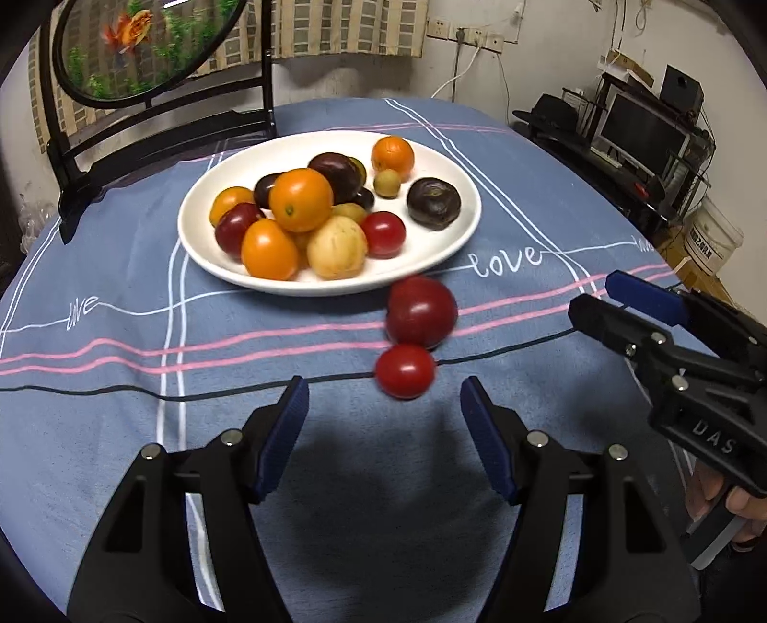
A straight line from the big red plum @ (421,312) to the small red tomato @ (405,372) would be 32 mm long.
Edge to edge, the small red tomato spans 29 mm.
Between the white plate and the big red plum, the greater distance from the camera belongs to the white plate.
